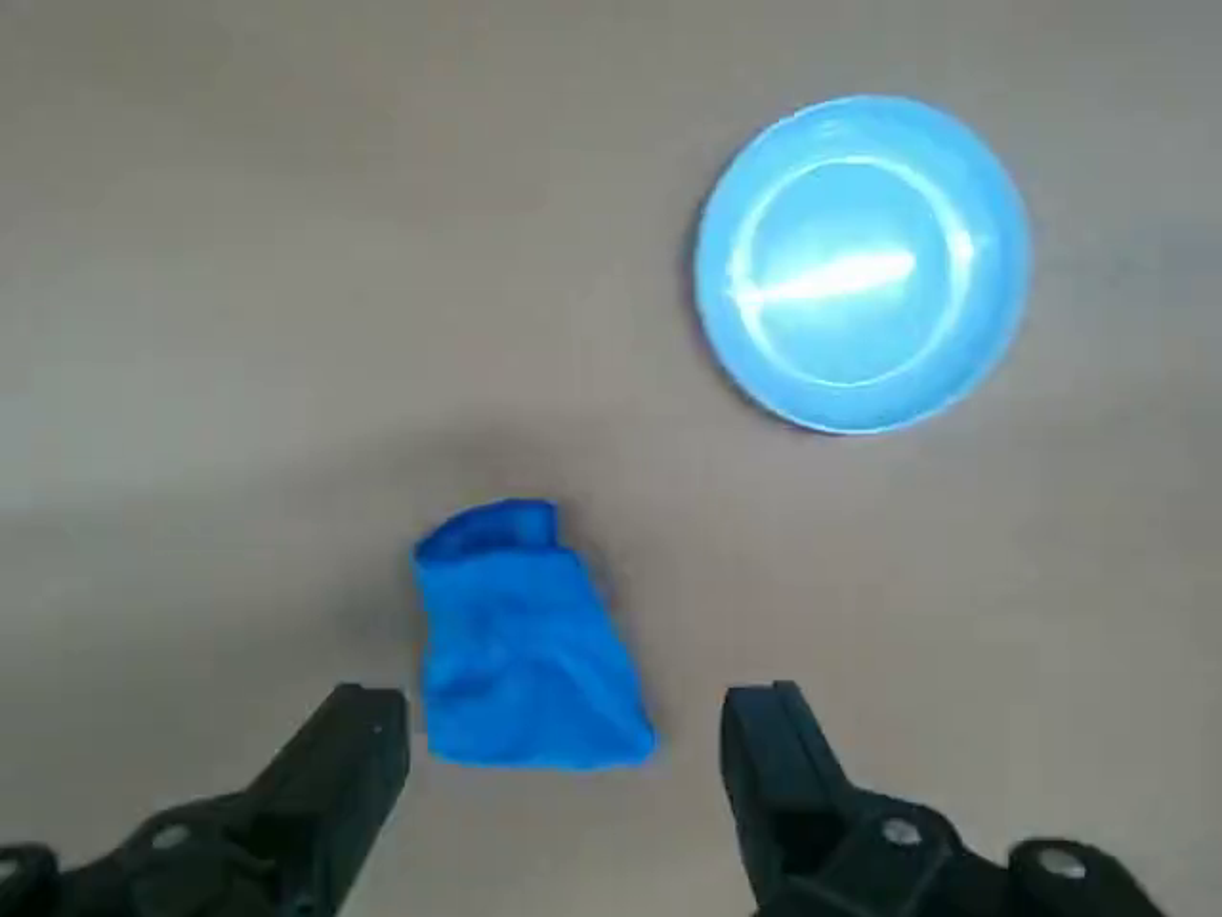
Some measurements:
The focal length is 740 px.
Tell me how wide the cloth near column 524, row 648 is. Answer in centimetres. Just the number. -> 12
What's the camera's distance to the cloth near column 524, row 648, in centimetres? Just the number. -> 45
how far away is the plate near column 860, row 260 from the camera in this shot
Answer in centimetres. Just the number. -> 46
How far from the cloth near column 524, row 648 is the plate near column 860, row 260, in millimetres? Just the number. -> 317
